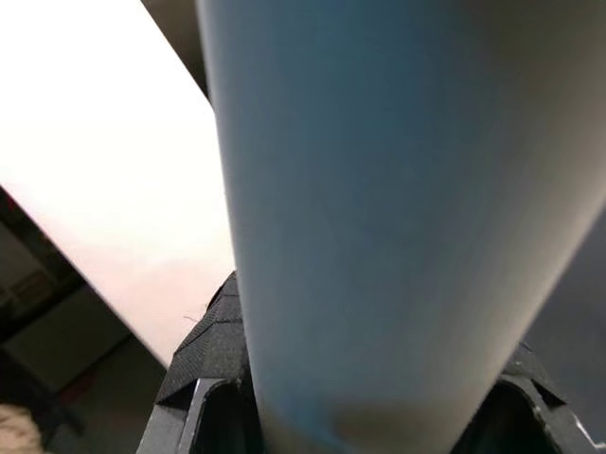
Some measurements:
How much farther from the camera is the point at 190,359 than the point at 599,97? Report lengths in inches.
1.1 inches.
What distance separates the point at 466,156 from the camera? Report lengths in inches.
1.5 inches.
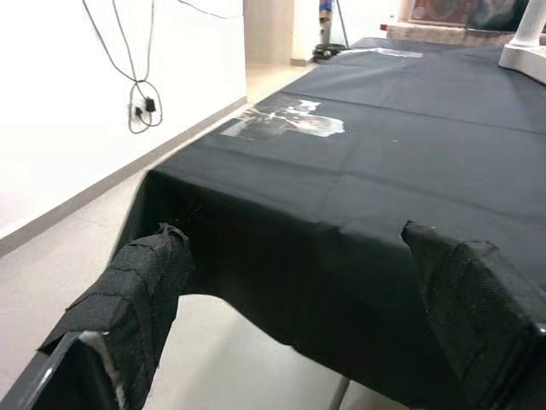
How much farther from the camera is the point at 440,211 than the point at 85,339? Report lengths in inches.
7.9 inches.
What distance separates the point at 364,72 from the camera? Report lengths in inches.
23.8 inches.
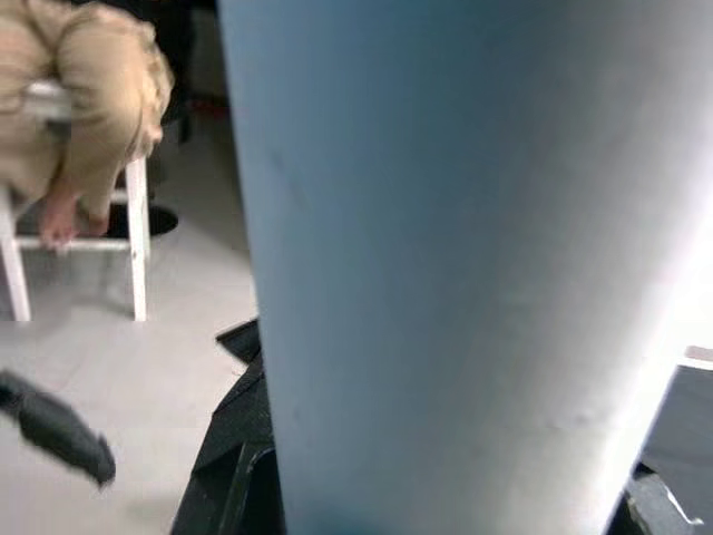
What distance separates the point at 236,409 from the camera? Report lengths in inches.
2.9 inches.
